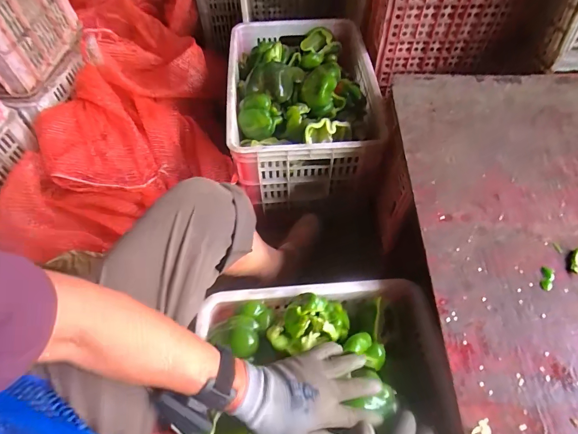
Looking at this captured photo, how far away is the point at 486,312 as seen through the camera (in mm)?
468

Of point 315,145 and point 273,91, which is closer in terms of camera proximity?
point 315,145

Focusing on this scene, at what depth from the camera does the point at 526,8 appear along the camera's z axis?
2.661ft

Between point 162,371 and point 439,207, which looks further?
point 439,207

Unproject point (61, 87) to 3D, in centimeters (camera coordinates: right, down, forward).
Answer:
(-63.5, -36.0, 97.1)

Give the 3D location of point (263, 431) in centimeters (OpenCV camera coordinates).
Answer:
(-2.8, 23.8, 38.8)

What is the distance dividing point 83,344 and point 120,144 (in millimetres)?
684

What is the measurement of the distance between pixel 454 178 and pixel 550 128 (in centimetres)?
23.8

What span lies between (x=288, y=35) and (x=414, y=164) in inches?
27.37

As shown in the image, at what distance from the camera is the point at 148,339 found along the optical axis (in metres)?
0.336

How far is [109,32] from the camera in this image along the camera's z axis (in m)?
0.998

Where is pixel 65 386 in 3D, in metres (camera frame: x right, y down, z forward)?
(-0.236, 0.179, 0.368)

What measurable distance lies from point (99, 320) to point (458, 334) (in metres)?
0.417

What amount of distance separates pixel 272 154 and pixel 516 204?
45.8 cm

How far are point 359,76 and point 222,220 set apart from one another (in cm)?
67.9

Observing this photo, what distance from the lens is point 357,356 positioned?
0.459 m

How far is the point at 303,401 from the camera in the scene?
1.309 feet

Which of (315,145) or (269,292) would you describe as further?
(315,145)

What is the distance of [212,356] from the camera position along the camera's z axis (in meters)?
0.378

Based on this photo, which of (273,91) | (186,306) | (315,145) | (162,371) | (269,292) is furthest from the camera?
(273,91)

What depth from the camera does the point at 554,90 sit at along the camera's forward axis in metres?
0.712

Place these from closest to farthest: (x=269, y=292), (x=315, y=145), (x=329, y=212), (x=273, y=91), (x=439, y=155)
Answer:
1. (x=269, y=292)
2. (x=439, y=155)
3. (x=315, y=145)
4. (x=273, y=91)
5. (x=329, y=212)

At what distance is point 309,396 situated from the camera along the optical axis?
403 millimetres
